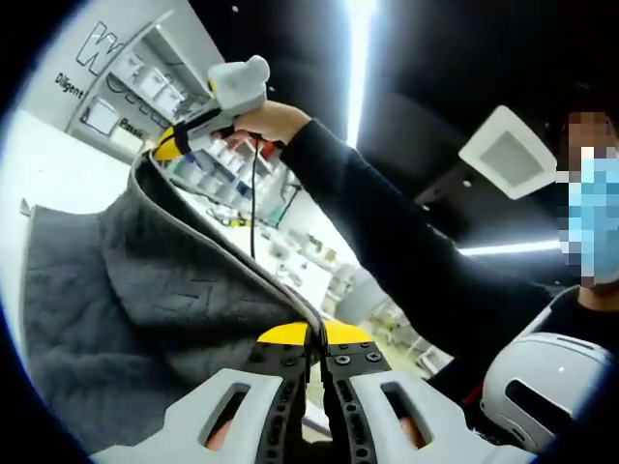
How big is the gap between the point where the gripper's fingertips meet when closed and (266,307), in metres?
0.030

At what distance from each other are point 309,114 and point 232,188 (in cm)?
200.1

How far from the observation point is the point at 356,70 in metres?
1.558

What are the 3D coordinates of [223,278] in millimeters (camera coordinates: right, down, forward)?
(-64, 34, 136)

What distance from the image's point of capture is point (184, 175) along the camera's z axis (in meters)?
2.672

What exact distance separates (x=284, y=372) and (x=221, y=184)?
12.377 feet

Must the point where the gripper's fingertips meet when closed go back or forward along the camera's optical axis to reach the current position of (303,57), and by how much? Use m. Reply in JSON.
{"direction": "forward", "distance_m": 1.902}

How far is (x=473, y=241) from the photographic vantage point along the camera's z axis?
376.4 cm

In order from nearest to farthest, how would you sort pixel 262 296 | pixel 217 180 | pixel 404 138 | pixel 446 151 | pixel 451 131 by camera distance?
pixel 262 296
pixel 451 131
pixel 446 151
pixel 404 138
pixel 217 180

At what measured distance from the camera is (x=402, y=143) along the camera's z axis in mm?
2781

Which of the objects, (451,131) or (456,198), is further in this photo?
(456,198)

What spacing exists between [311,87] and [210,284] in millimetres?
3332

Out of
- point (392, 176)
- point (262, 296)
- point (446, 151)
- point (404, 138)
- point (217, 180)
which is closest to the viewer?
point (262, 296)

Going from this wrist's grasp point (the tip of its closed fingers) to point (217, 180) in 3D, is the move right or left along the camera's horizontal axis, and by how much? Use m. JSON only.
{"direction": "left", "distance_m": 1.669}

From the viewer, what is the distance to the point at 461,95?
136.4 cm

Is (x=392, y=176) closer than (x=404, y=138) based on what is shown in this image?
No

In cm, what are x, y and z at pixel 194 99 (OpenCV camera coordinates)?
(-173.5, -194.1, 217.9)

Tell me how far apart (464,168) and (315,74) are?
99.04 inches

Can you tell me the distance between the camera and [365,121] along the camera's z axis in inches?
110.46

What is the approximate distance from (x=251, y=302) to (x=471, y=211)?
13.435ft

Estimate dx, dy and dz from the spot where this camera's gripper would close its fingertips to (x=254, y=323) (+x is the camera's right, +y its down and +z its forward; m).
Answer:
(-0.039, 0.015, 0.008)

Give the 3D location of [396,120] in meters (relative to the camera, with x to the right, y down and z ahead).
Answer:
(1.162, -1.554, 2.409)

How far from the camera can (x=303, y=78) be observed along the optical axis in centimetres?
246.7

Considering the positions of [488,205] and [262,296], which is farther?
[488,205]

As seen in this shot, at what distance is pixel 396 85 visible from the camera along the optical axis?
6.059 feet

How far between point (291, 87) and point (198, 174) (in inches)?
80.65

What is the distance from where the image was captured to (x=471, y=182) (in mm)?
2365
